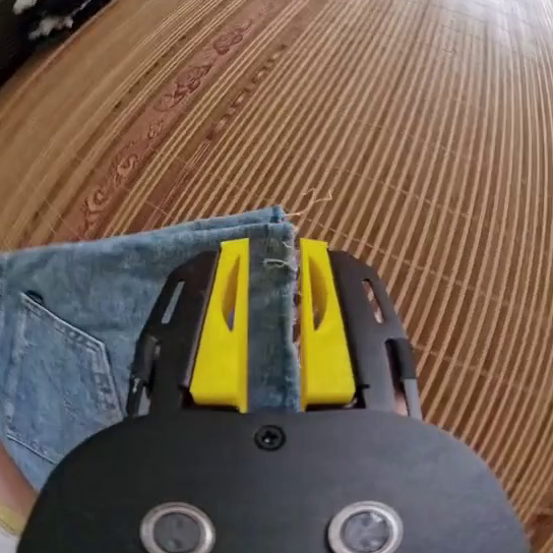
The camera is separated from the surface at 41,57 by 62.1 centimeters.
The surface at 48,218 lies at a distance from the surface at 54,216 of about 1.7 centimeters.
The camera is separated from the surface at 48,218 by 38.4 centimeters.
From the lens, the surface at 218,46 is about 40.2 centimeters away.
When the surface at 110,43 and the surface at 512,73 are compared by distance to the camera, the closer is the surface at 512,73.
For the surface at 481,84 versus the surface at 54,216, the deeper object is the surface at 54,216.
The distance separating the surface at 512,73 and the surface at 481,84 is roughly 8.5 centimeters.
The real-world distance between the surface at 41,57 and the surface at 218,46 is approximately 89.0 centimeters.
